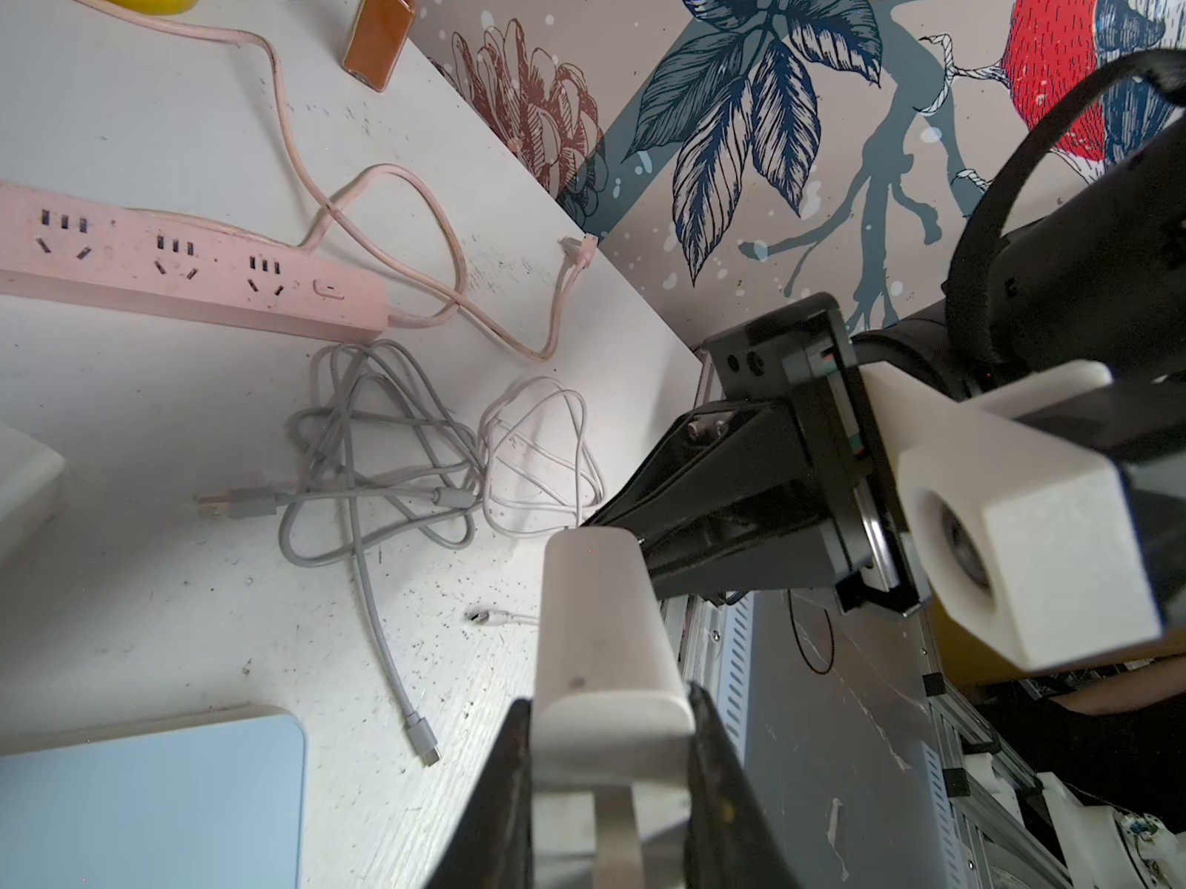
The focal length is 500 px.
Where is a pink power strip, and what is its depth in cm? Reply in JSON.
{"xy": [230, 285], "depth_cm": 28.8}
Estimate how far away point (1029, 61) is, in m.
0.514
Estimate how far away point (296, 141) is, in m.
0.410
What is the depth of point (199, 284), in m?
0.277
